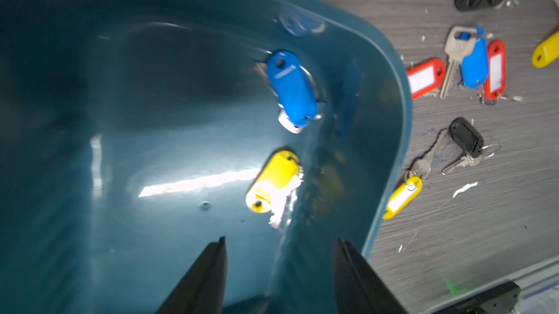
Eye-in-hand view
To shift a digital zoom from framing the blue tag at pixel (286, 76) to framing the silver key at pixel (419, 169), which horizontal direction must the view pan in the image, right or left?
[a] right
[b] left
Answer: a
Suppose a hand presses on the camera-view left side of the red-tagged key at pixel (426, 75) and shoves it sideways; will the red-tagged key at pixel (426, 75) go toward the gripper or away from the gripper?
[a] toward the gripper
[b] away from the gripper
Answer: b
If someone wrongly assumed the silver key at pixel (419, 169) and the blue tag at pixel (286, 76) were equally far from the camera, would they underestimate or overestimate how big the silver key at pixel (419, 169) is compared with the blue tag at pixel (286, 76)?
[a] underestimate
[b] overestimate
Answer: a
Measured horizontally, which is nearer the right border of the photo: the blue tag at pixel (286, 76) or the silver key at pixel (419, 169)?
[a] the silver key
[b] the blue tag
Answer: a
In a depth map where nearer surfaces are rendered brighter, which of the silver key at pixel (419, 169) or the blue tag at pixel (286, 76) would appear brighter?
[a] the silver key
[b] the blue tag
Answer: b
